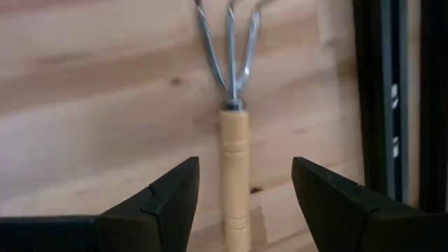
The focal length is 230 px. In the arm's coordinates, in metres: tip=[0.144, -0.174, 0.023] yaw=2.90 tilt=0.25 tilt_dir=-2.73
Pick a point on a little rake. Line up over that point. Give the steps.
Little rake: pixel (232, 105)
Where the gripper would land: (233, 143)
Error right in the image ~ 0.000 m
Error up in the image ~ 0.024 m
Image right, in the arm's axes = (cos(yaw), sin(yaw)) = (cos(2.90), sin(2.90)) = (-0.971, 0.239)
Image up, in the arm's axes = (-sin(yaw), cos(yaw)) = (-0.239, -0.971)
Move = error right * image right + error up * image up = 0.000 * (-0.971, 0.239) + 0.024 * (-0.239, -0.971) = (-0.006, -0.023) m
Goal = tip + move = (0.144, -0.174) + (-0.006, -0.023) = (0.138, -0.197) m
Distance to move = sqrt((-0.006)**2 + (-0.023)**2) = 0.024 m
Lined up already (within 0.02 m)? 0.024 >= 0.02, so no
